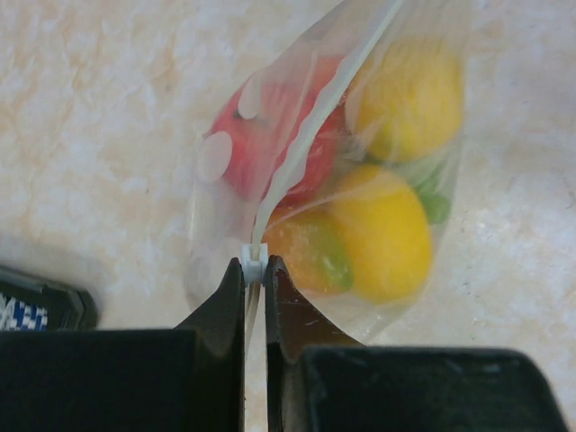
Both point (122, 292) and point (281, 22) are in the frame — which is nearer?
point (122, 292)

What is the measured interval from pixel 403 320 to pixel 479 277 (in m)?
0.066

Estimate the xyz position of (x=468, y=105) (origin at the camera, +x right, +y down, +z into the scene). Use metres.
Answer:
(0.149, -0.092, 0.333)

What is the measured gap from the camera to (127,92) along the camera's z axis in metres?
0.363

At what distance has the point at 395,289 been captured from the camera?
1.124 feet

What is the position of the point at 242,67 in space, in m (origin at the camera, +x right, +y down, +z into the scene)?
(-0.043, -0.138, 0.357)

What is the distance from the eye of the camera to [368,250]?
1.090 ft

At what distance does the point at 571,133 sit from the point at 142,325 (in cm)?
38.1

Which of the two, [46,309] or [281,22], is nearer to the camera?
[46,309]

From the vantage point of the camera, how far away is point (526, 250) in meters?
0.307

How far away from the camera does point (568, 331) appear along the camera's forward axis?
0.295 meters

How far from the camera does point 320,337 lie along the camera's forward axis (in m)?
0.079

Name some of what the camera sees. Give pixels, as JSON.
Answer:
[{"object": "bag", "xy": [411, 171]}, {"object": "white zipper", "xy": [321, 117]}]

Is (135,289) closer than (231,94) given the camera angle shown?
Yes

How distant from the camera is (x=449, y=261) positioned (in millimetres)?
311

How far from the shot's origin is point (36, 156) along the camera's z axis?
36.0 centimetres

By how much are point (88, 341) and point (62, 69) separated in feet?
1.420

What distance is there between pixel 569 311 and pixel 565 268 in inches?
1.24
